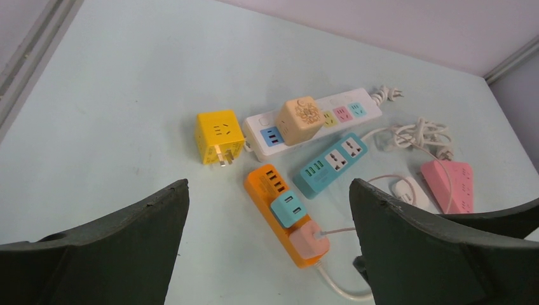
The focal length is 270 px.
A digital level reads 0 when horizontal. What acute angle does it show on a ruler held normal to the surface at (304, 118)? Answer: 86 deg.
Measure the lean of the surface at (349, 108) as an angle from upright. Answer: 90 deg.
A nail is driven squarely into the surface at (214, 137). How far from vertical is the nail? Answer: 1 deg.
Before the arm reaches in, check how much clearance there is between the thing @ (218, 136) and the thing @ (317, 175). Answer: 9.8 cm.
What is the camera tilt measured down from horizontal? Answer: 56 deg.
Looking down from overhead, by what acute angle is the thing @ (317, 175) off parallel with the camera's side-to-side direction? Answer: 41 deg.
